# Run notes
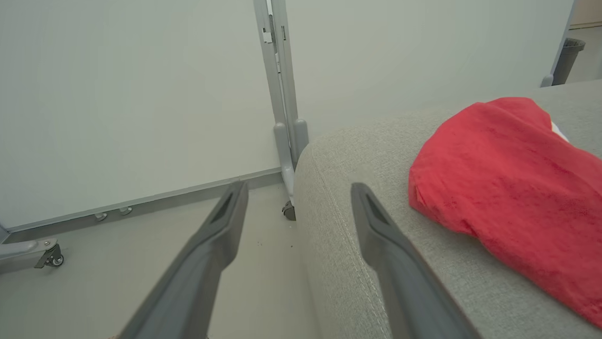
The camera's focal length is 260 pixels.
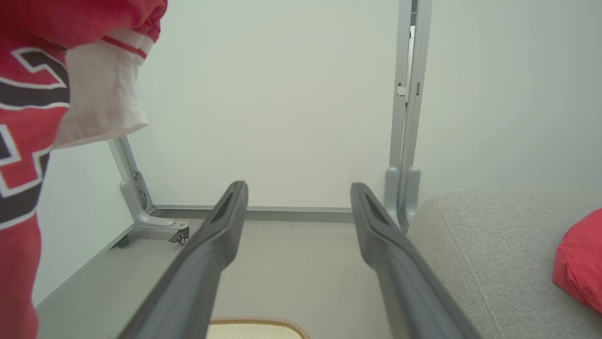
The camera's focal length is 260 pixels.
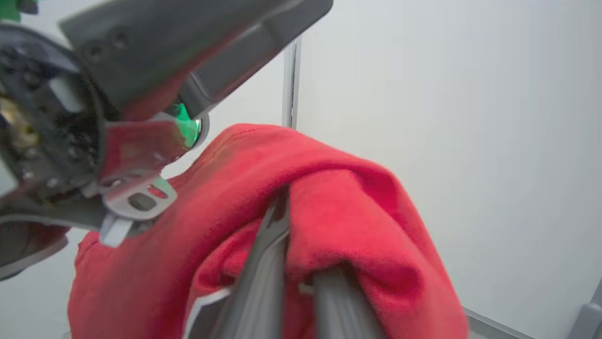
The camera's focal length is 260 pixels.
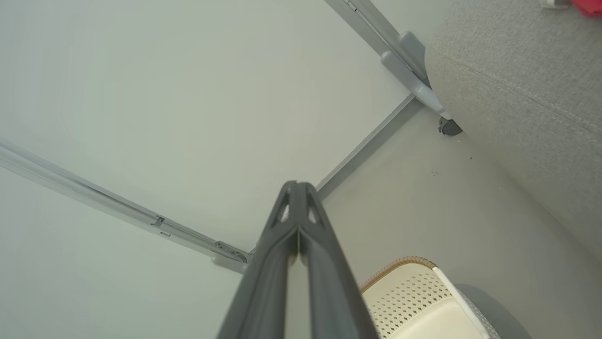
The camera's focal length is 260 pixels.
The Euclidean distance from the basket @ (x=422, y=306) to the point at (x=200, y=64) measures 80.1 centimeters.
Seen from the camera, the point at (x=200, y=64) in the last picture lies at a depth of 72.1 centimeters.
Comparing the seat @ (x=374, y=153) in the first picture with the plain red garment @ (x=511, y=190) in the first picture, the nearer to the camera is the plain red garment.
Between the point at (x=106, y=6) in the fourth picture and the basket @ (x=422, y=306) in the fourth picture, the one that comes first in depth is the basket @ (x=422, y=306) in the fourth picture.
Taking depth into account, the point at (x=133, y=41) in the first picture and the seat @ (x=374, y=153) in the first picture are 63.5 centimeters apart.
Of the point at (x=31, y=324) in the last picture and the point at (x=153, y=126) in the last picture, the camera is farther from the point at (x=153, y=126) in the last picture.
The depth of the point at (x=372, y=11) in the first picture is 69.8 centimeters.
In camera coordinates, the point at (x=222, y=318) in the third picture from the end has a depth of 47.9 centimeters.
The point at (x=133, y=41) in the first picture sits 59.9 centimeters from the camera.
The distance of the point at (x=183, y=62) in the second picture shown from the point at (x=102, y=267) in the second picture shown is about 74.9 centimeters.
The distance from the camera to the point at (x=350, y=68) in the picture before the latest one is 85.0 centimeters.
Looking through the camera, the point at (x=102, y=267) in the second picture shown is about 83.7 centimeters away.
